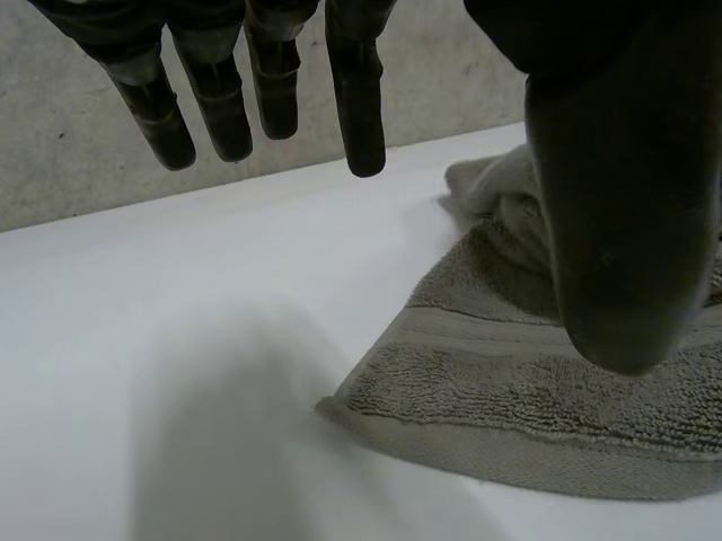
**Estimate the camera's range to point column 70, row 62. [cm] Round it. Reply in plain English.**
It's about 51 cm away.

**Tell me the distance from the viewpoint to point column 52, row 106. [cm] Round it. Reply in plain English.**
The depth is 52 cm.

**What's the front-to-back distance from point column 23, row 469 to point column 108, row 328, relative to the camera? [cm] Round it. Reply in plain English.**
11 cm, approximately.

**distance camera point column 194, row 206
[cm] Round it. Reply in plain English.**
It's roughly 57 cm from the lens.

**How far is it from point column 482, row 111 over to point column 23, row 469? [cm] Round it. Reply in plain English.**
About 80 cm apart.

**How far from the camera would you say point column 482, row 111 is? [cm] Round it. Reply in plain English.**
80 cm from the camera.

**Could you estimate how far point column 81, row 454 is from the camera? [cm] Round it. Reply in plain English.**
Roughly 26 cm from the viewpoint.

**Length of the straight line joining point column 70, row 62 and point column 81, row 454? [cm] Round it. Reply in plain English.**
Looks like 47 cm.

